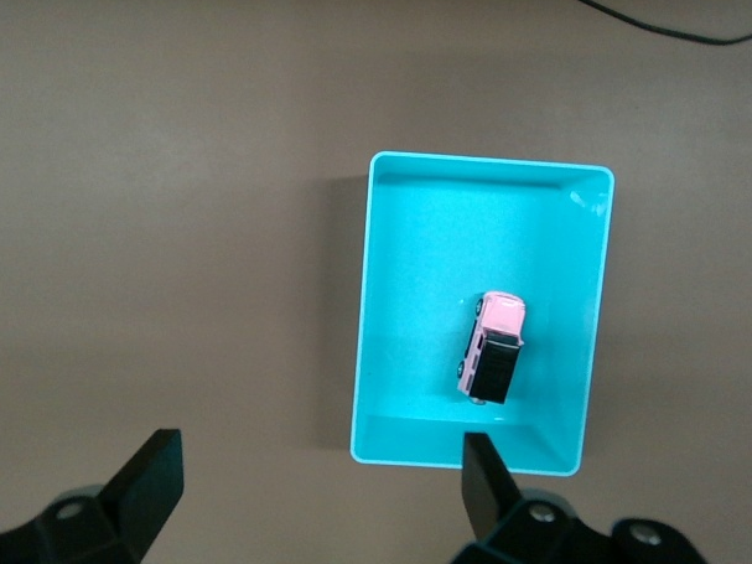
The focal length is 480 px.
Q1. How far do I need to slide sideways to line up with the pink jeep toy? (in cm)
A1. Right by 15.7 cm.

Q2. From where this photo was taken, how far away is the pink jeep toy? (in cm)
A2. 53.5 cm.

